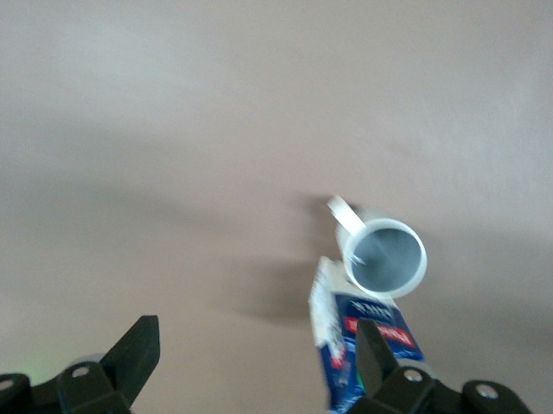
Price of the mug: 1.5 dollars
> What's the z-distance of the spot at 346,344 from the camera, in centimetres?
The depth at the spot at 346,344 is 28.2 centimetres.
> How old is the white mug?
The photo can't show how old the mug is.
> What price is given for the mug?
The mug's price is given as 1.5 dollars.
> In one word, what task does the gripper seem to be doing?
Grasping
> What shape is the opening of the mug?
Round, like a circle
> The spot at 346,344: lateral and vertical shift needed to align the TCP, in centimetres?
Getting the TCP in line with the spot at 346,344 takes 6.7 centimetres right and 6.1 centimetres down.
